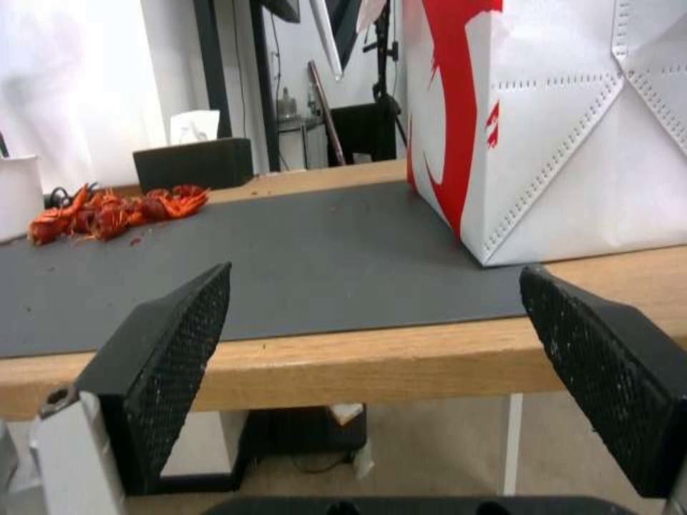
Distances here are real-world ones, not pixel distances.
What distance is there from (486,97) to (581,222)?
3.88 inches

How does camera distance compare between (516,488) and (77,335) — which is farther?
(516,488)

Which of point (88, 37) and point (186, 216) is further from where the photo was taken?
point (88, 37)

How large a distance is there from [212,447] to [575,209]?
1.139 meters

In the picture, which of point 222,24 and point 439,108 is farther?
point 222,24

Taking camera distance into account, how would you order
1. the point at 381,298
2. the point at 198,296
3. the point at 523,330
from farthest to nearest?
the point at 381,298 → the point at 523,330 → the point at 198,296

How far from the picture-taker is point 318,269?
0.984 feet

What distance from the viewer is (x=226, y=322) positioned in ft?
0.782

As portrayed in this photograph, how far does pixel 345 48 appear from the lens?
1.319 metres

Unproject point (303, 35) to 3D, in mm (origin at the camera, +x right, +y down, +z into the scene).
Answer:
(-305, -1231, 2524)

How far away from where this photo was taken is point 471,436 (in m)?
1.189

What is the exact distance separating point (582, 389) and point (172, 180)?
2.643 ft

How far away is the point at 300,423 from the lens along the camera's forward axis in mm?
1209

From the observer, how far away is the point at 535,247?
249mm

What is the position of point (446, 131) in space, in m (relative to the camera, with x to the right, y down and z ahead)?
(0.086, -0.081, 0.292)

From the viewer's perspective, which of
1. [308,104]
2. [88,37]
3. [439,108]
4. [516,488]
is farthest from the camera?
[308,104]

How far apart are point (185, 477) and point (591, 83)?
1300 mm

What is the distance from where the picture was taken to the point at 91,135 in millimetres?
820

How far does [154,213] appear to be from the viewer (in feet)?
1.757

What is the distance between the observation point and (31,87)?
0.823m

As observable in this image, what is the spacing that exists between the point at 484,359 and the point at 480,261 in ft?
0.289

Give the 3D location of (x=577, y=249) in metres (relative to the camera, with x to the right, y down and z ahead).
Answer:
(0.169, -0.006, 0.251)

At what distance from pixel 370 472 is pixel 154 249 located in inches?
36.49
